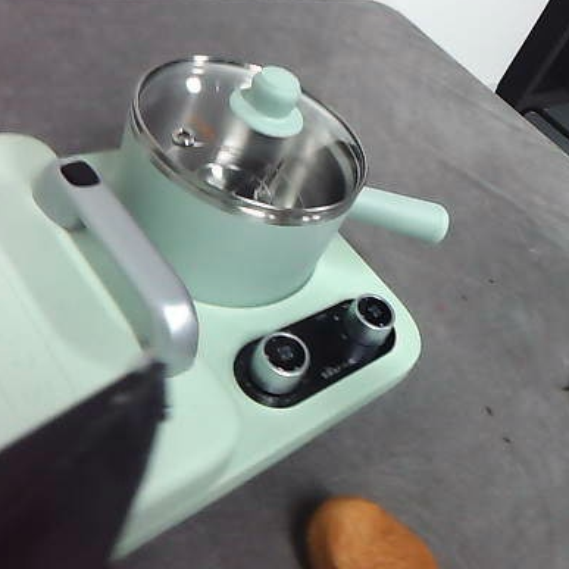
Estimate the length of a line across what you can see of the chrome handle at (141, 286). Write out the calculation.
Actual size ≈ 13.5 cm
Endpoints: (50, 163), (194, 357)
Apparent size = √((194 − 50)² + (357 − 163)²) = 242 px
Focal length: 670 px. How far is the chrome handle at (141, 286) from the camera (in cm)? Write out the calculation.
Depth = focal length × actual size / apparent size = 670 × 13.5 / 242 = 37.4 cm
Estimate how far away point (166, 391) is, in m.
0.33
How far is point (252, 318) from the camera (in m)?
0.44
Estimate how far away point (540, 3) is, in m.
1.56
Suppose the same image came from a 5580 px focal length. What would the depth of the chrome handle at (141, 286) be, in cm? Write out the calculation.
Depth = focal length × actual size / apparent size = 5580 × 13.5 / 242 = 311.3 cm
